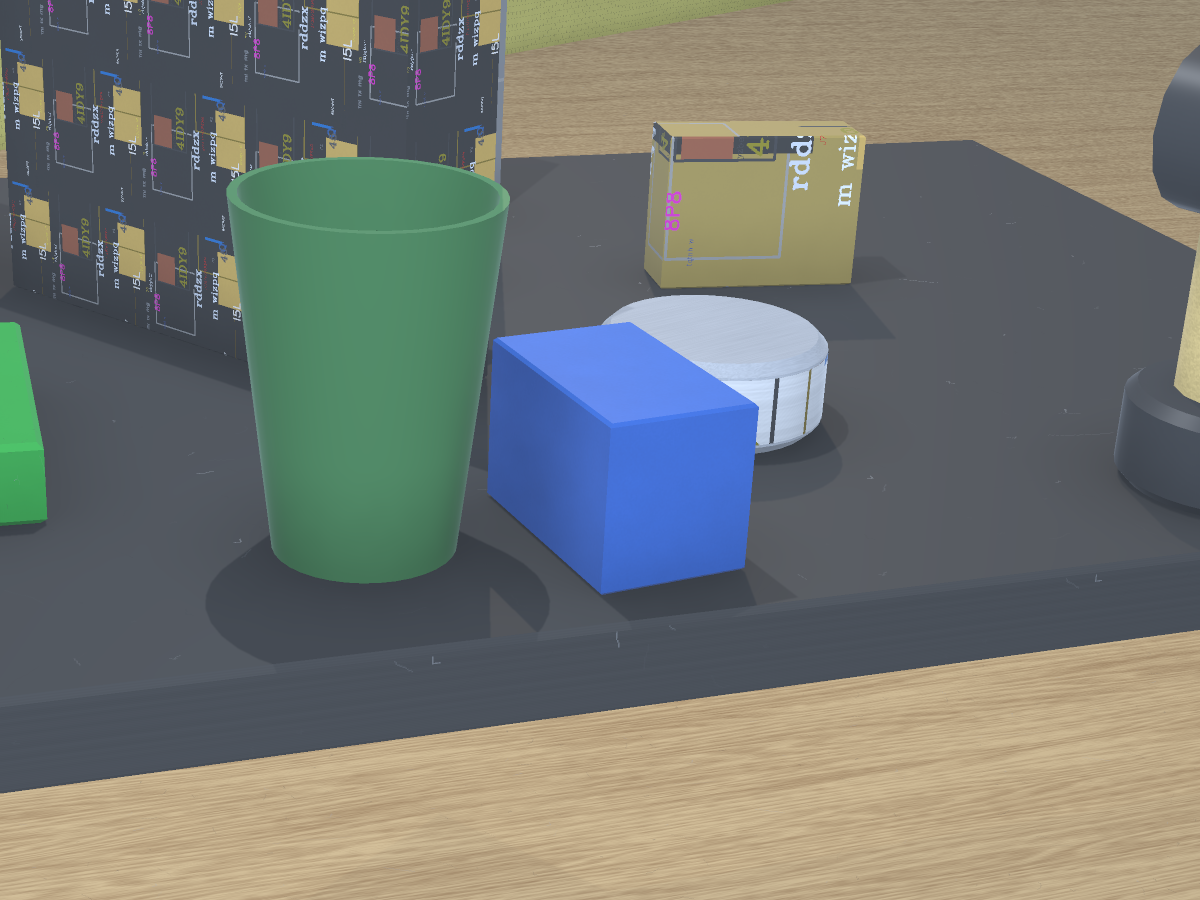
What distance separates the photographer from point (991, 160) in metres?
1.178

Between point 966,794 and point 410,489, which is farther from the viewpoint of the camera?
point 966,794

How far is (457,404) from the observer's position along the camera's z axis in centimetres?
62.8

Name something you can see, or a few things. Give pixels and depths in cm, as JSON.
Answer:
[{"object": "block", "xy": [621, 455], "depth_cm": 62.5}]

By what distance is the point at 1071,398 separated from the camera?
0.827m

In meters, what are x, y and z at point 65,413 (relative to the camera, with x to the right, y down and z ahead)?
(-0.193, -0.013, 0.754)

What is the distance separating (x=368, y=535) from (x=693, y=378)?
0.374 feet

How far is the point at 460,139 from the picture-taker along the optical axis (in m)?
0.758

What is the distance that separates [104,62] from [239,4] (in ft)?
0.261

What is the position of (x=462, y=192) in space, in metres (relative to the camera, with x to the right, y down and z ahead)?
(-0.043, -0.080, 0.652)

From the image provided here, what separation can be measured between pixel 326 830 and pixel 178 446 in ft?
3.790

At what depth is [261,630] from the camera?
23.96 inches

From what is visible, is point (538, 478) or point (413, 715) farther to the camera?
point (538, 478)

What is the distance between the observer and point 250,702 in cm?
59.0

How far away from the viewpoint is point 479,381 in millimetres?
639

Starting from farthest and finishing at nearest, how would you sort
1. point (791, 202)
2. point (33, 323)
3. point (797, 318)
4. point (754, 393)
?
point (791, 202), point (33, 323), point (797, 318), point (754, 393)

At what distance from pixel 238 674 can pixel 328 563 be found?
6.2cm

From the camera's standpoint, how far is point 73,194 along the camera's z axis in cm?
84.3
